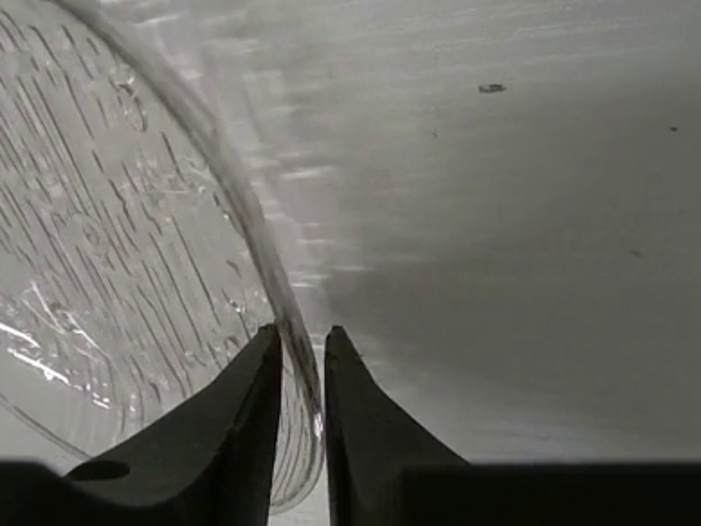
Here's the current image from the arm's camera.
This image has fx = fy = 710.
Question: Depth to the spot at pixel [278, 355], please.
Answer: 0.147 m

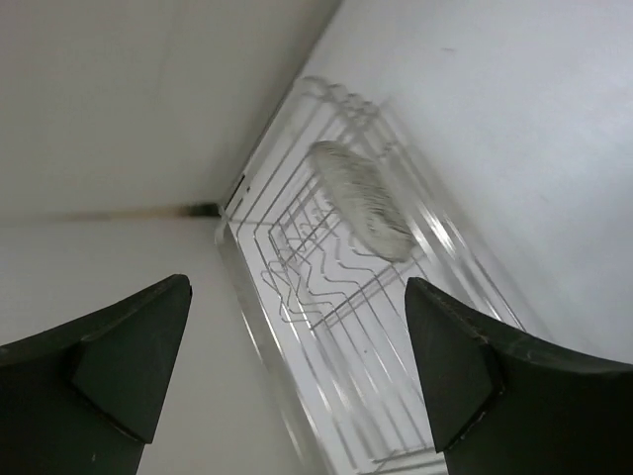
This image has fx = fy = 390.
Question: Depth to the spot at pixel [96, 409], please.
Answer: 0.088 m

